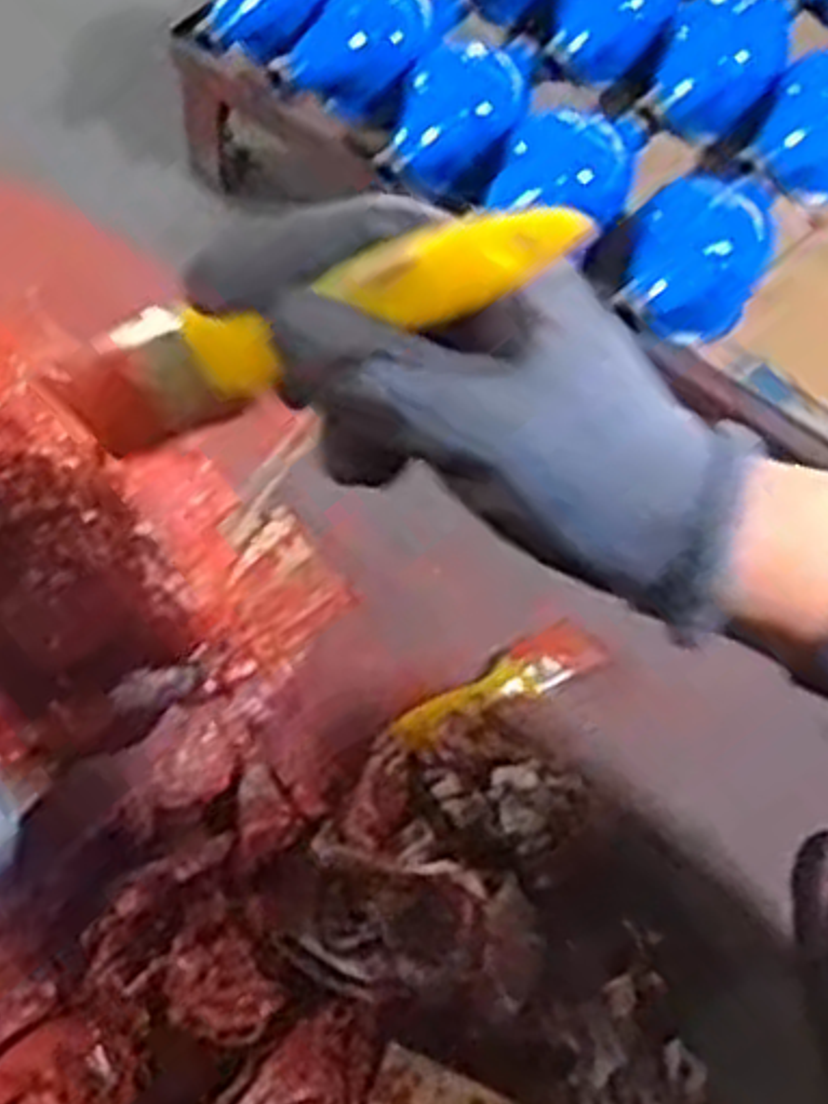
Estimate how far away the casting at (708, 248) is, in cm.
96.2
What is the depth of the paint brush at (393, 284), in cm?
39.2
